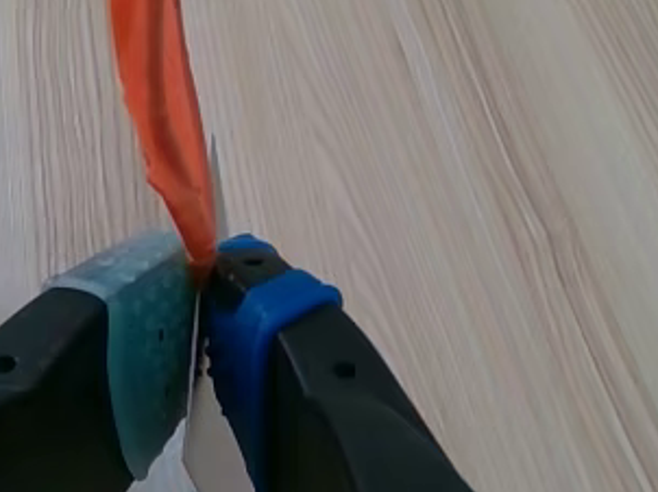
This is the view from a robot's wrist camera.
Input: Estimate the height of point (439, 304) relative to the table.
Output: 0 millimeters.
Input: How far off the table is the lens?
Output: 392 millimeters.
